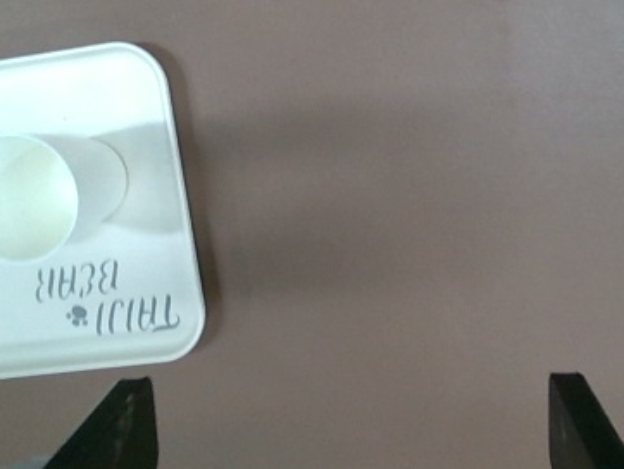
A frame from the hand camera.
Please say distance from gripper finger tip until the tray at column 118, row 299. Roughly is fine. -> about 36 centimeters
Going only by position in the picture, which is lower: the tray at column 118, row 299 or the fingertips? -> the fingertips
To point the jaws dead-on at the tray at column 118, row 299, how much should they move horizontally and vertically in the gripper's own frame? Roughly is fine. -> left: 18 centimeters and down: 8 centimeters
